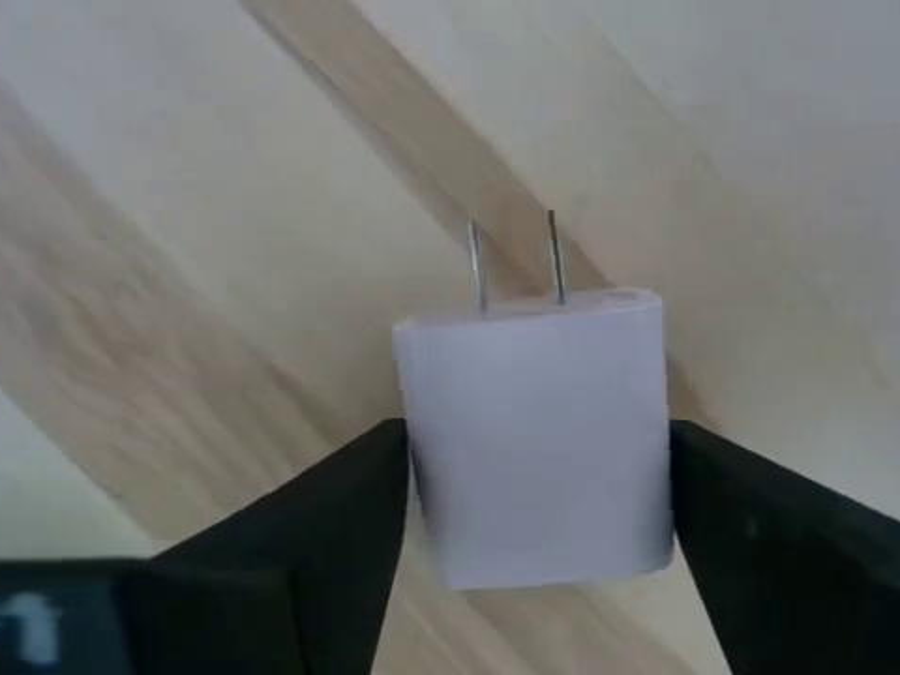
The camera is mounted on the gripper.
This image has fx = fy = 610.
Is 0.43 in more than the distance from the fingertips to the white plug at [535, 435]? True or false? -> False
